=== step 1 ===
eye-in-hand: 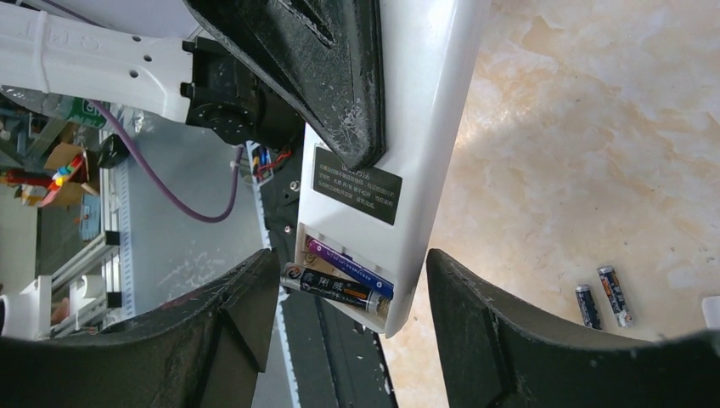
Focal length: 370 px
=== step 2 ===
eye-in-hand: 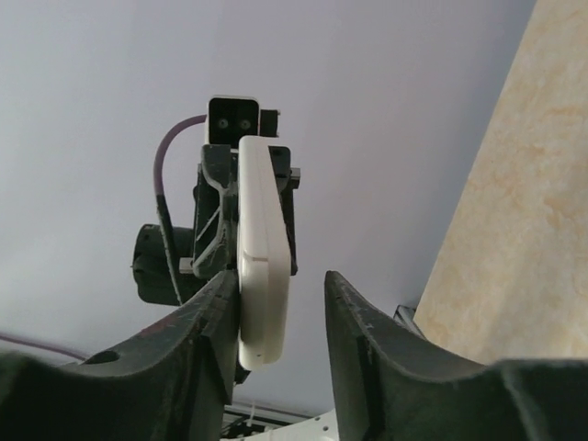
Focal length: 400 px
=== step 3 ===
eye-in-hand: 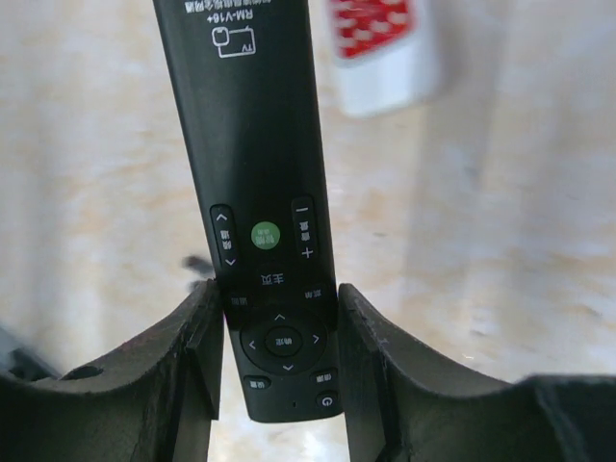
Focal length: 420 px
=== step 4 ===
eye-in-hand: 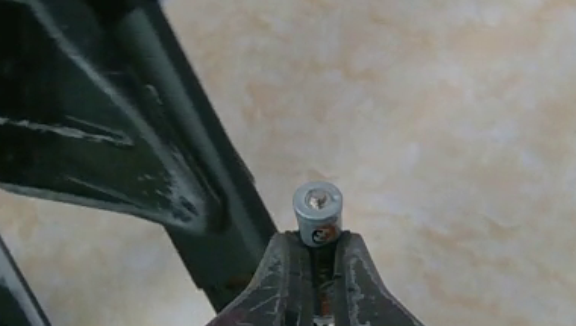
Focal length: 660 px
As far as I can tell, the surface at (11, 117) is 8 in from the camera.
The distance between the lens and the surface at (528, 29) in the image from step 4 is 20 in.
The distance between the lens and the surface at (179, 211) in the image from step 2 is 27 in.
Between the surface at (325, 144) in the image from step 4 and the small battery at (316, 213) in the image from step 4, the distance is 17 in.
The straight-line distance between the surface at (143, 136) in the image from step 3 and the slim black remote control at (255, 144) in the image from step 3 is 11 in.
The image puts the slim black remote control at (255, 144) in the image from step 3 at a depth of 5 in.
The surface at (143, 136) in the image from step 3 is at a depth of 14 in.
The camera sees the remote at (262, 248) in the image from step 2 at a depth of 5 in.
